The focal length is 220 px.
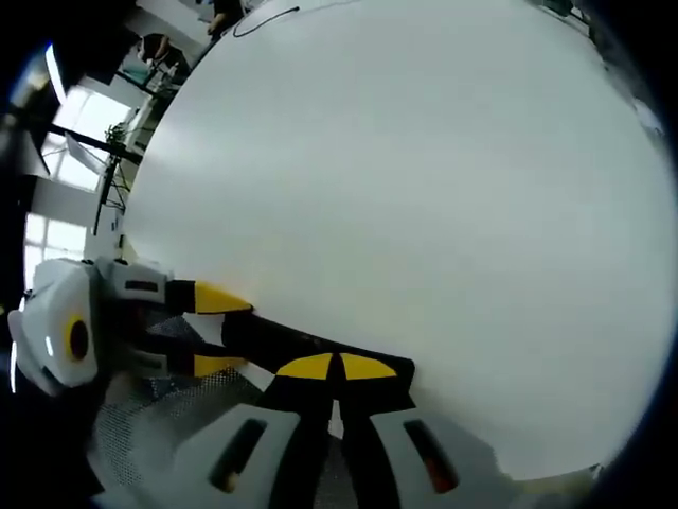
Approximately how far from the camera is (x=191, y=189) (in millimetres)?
258

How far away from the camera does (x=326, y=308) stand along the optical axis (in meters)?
0.155

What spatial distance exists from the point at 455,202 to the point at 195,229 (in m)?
0.275

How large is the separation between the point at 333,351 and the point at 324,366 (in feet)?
0.155

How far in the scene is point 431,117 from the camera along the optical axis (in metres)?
0.139

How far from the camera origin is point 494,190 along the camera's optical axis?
0.117 m

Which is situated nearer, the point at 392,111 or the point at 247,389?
the point at 392,111

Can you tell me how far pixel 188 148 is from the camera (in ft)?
0.966

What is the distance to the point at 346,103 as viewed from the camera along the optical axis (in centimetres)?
17.1

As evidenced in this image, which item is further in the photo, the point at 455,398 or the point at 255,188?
the point at 255,188

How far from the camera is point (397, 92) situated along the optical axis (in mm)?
152

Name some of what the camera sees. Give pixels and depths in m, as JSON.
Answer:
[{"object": "white counter", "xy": [424, 191], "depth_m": 0.137}, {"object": "remote", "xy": [286, 341], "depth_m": 0.153}]

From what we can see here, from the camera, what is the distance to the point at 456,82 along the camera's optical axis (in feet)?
0.429

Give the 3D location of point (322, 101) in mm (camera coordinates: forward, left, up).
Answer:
(183, 15, 152)

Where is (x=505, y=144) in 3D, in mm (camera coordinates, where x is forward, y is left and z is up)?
(114, -123, 81)

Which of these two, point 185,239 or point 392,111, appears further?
point 185,239

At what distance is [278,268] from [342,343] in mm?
77
